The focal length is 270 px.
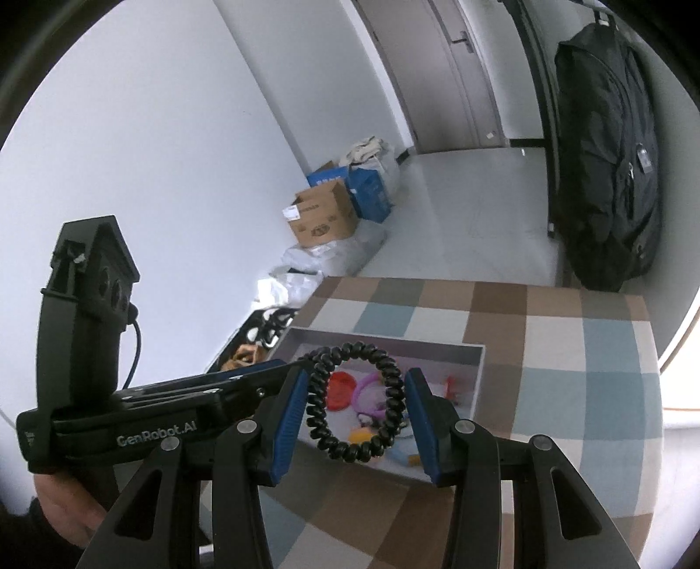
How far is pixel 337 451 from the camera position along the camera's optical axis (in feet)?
0.340

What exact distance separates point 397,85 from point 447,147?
2.364ft

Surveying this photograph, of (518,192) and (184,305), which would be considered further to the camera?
(518,192)

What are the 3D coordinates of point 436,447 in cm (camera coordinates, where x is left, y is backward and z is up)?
(-2.3, -6.9, -4.2)

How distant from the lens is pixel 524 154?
154.3cm

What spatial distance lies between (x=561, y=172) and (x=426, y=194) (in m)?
1.194

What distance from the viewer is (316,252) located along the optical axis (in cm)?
114.1

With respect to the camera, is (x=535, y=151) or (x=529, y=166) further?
(x=535, y=151)

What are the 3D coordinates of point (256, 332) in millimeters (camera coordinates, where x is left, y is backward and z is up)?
(401, -1019, -113)

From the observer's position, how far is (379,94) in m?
1.743

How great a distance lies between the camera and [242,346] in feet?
2.969

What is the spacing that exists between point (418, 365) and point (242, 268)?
1.009 metres

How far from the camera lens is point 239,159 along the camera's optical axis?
944mm

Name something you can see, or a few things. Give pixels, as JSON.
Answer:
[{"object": "box", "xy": [385, 344]}]

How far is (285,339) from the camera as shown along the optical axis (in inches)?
9.90

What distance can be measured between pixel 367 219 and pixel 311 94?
854mm

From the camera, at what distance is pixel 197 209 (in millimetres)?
847

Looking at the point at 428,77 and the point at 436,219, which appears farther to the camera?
the point at 428,77
